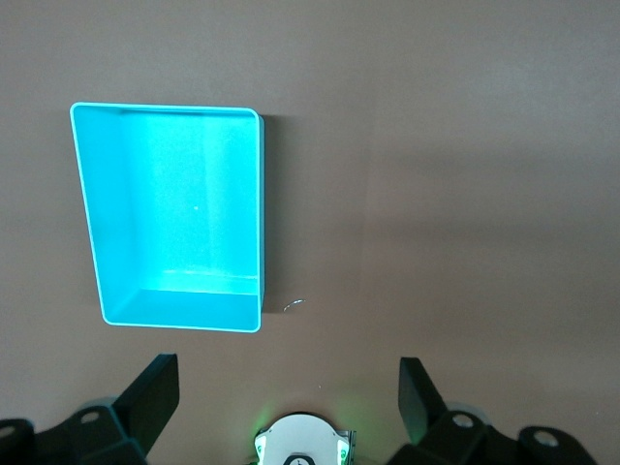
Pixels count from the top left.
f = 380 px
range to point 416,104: 55 centimetres
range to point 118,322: 56 centimetres
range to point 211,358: 70 centimetres
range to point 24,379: 73 centimetres
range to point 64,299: 67 centimetres
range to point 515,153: 57 centimetres
